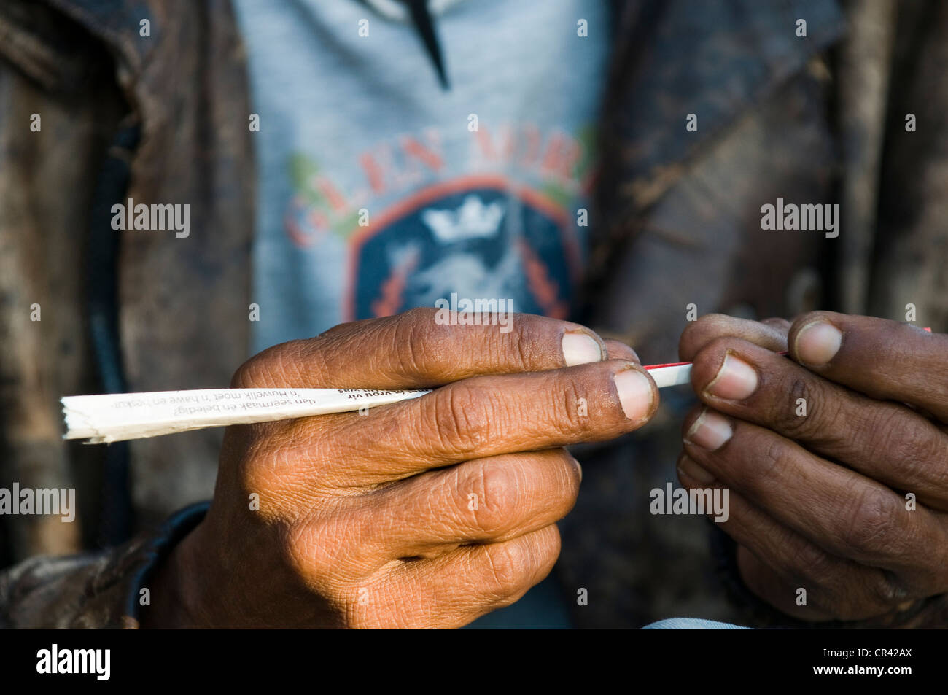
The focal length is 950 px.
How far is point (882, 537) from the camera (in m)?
0.265
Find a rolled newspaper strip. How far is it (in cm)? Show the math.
Location: (236, 405)
Edges: (65, 419), (686, 372)
Span in pixels = sqrt((686 - 65)^2 + (419 - 372)^2) = 623 px
Actual span ≈ 14.5 cm
Distance = focal length * actual span / span in pixels = 950 * 14.5 / 623 = 22.1 cm
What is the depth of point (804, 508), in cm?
26.8
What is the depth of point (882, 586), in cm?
29.0
